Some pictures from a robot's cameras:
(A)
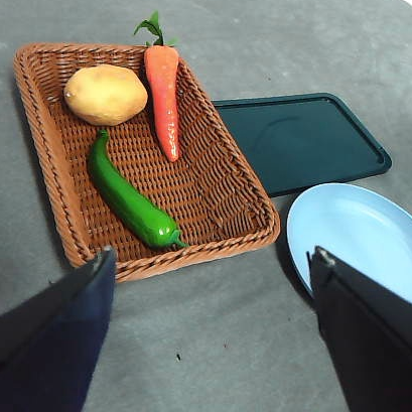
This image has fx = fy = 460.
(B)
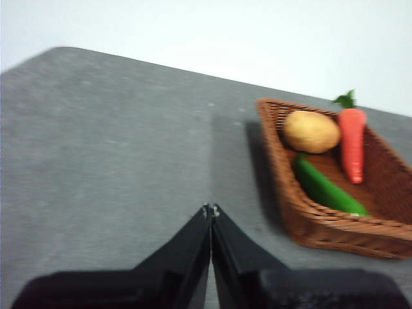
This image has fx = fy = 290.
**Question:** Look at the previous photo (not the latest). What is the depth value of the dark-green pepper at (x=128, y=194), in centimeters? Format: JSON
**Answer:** {"estimate_cm": 41.5}

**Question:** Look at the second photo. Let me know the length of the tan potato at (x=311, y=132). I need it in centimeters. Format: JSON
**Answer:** {"estimate_cm": 9.1}

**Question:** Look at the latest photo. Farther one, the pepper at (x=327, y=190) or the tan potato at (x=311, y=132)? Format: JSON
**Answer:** {"estimate": "tan potato"}

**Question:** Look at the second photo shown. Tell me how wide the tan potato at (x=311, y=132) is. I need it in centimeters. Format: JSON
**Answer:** {"estimate_cm": 6.2}

